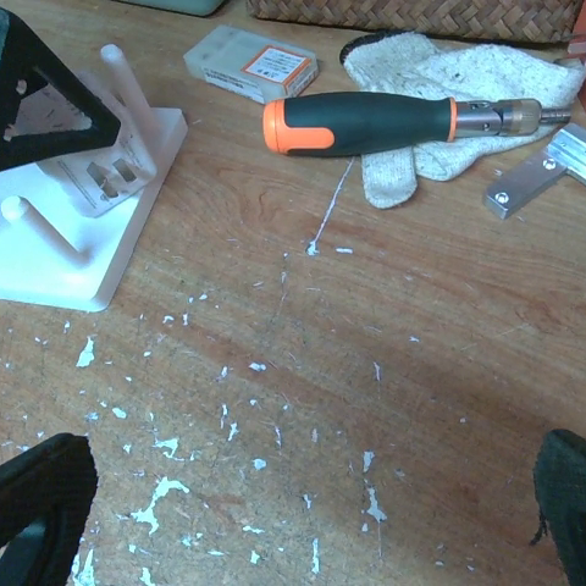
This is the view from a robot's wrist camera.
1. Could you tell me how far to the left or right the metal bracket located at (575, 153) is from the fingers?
About 6.0 inches to the right.
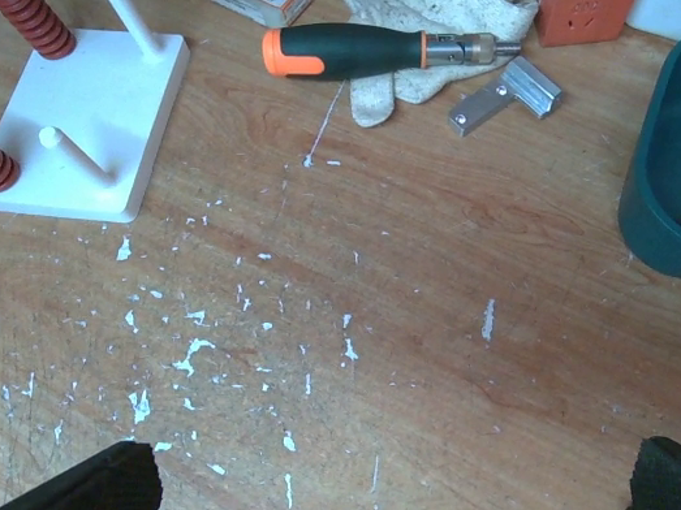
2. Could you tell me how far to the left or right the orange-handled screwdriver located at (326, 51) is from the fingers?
About 2.1 inches to the left.
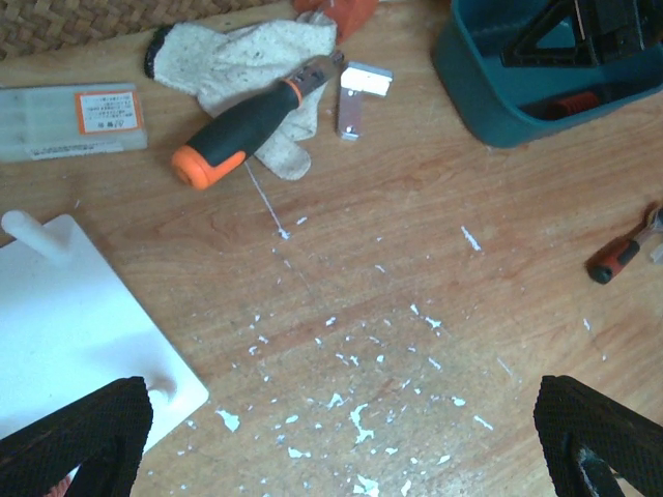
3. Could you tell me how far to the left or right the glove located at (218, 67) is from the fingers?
About 4.2 inches to the left.
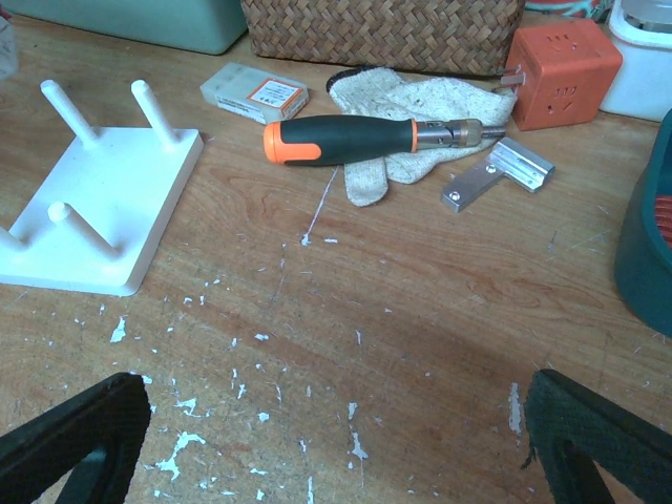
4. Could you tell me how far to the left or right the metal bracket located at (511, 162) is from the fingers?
About 5.1 inches to the right.
